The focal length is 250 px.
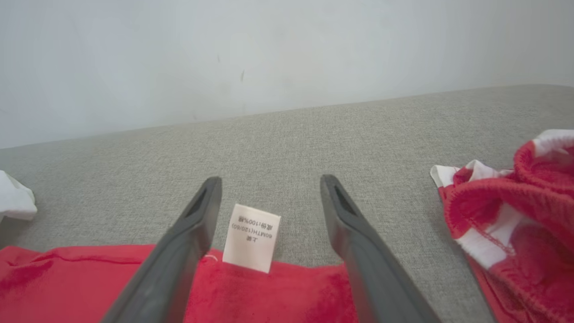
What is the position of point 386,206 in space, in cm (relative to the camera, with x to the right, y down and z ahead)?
(6.1, 2.8, 15.2)

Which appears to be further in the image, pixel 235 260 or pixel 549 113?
pixel 549 113

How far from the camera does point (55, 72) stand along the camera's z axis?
42.6cm

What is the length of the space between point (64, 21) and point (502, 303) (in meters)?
0.58

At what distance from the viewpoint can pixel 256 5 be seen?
0.35 meters

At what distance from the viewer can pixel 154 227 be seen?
0.16m

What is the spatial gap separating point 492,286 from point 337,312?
69 millimetres

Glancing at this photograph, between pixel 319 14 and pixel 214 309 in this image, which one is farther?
pixel 319 14

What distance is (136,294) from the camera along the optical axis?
0.06 meters

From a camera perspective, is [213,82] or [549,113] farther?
[213,82]

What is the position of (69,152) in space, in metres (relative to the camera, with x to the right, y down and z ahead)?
(-0.260, -0.011, 0.285)

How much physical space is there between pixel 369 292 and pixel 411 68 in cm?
39.1

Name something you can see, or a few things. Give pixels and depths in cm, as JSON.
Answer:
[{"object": "hem tag", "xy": [251, 239], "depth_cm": 12.7}]

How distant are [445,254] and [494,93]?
236mm

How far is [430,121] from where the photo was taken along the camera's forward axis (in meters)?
0.23

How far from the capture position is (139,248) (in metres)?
0.15

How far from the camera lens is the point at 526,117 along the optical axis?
8.76 inches

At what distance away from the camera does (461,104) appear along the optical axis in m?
0.26
